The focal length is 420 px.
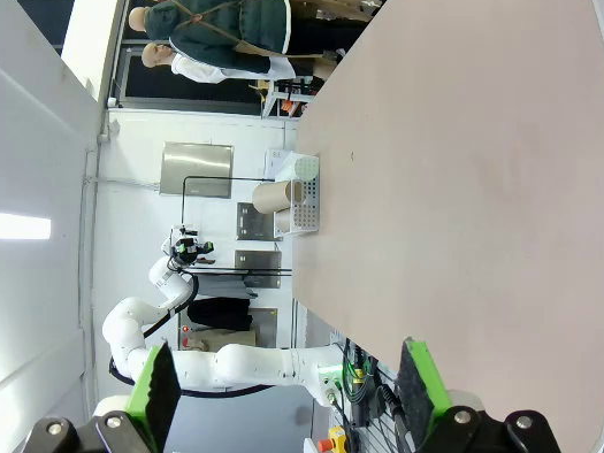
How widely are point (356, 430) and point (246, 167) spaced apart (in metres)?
3.771

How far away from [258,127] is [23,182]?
268.6cm

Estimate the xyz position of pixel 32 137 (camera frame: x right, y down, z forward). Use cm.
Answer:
(-196.6, -66.3, 257.8)

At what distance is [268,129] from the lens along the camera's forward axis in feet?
15.156

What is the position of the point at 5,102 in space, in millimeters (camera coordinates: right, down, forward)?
(-1871, -795, 2099)

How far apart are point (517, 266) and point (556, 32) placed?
21.2 centimetres

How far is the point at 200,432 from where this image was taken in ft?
13.782

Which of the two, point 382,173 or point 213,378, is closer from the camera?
point 382,173

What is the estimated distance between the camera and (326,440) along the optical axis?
3.489 ft

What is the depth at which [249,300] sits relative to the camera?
4.292 m

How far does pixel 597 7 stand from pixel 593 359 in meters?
0.274

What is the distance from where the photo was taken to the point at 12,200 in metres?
2.351

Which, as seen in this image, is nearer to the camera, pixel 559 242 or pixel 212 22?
pixel 559 242

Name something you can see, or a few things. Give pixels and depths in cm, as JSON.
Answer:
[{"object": "basket", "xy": [306, 207], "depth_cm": 112.7}]

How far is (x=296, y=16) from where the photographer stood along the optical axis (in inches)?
89.38

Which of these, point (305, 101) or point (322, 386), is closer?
point (322, 386)

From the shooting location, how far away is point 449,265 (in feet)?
1.527

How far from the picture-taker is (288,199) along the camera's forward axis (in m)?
1.145
